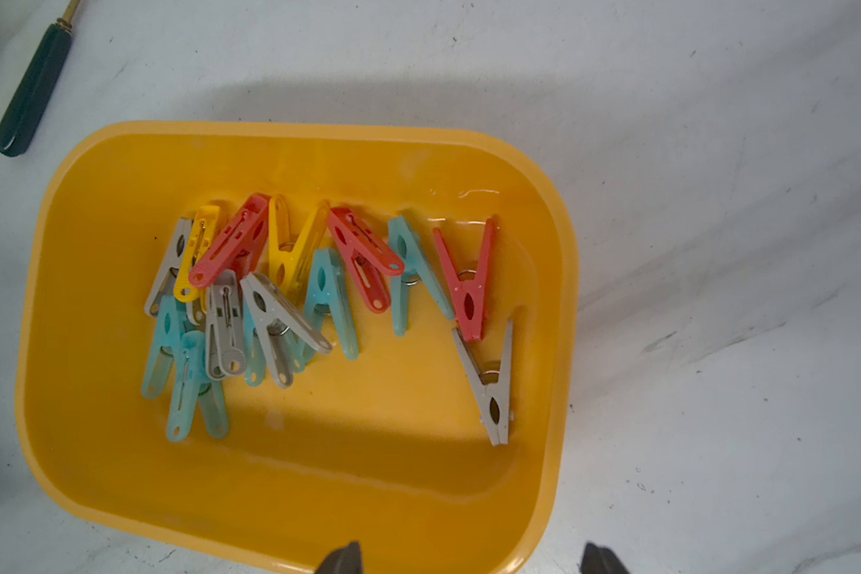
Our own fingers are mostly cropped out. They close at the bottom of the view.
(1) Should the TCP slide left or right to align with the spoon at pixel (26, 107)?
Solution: The spoon at pixel (26, 107)? left.
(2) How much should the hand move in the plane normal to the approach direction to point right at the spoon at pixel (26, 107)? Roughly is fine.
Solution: It's 29cm left and 8cm up in the gripper's frame.
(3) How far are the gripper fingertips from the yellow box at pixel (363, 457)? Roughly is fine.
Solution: It measures 15cm.
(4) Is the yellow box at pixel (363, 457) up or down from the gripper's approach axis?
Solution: It's down in the gripper's frame.
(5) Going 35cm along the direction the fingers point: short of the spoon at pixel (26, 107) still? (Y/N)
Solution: N
